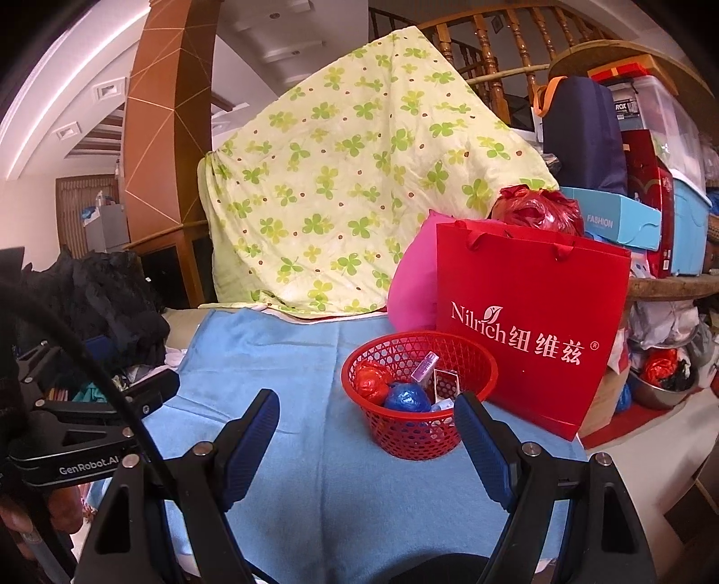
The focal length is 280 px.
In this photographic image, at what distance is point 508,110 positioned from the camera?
0.978m

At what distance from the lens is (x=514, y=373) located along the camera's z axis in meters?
0.406

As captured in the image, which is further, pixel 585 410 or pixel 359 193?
pixel 359 193

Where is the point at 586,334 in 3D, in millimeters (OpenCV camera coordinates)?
(302, 25, 288)

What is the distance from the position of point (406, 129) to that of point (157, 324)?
1.126m

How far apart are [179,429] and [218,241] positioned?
3.108 feet

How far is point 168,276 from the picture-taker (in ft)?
3.468

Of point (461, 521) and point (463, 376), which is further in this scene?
point (463, 376)

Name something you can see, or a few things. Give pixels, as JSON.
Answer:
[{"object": "black cable", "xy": [96, 380]}]

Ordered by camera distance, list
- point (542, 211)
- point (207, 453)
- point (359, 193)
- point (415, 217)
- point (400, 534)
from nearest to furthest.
1. point (207, 453)
2. point (400, 534)
3. point (542, 211)
4. point (415, 217)
5. point (359, 193)

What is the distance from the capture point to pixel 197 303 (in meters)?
1.096

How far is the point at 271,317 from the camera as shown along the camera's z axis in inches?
36.11

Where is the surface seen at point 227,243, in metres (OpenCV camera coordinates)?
(-0.643, -0.342, 1.149)

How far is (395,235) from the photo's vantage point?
1046 mm

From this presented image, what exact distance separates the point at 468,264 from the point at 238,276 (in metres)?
1.105

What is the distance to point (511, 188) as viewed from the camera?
509mm

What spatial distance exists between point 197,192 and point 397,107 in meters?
0.980

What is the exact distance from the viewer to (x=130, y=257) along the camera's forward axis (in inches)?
35.60
